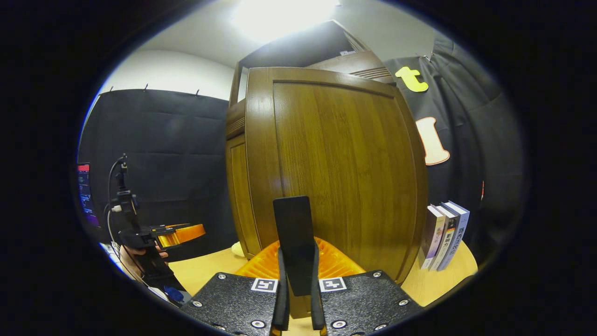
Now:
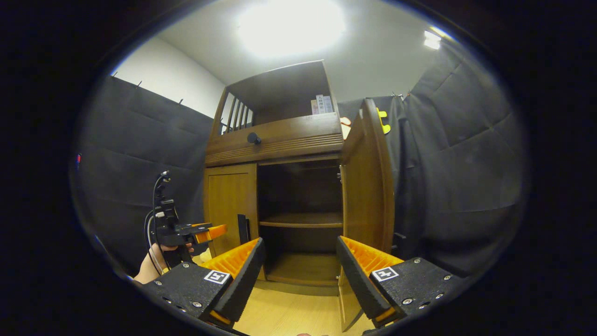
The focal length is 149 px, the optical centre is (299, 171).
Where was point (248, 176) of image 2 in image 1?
moved
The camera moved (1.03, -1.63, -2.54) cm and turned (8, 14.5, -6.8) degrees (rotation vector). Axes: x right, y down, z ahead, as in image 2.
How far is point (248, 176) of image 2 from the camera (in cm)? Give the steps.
In image 1: it moved, so can't triangulate
Estimated depth ≈ 8.8 cm
